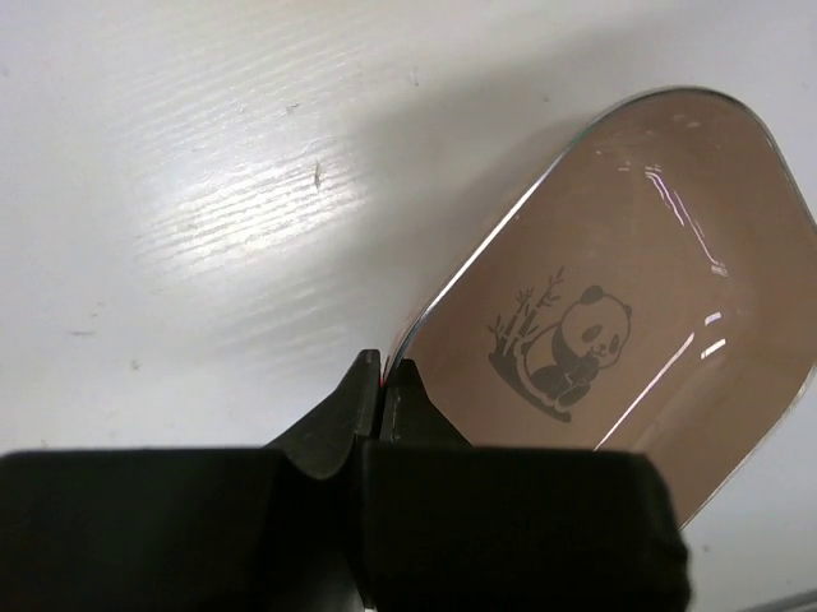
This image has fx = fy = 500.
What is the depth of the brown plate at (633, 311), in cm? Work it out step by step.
True size ≈ 12.9 cm
Edge pixels: (522, 198), (775, 422)
Size in pixels = √((775 - 522)² + (422 - 198)²) = 338 px
Depth = focal length × true size / size in pixels = 500 × 12.9 / 338 = 19.1 cm
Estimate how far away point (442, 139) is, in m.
0.186
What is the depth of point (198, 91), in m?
0.178
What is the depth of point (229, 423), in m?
0.213
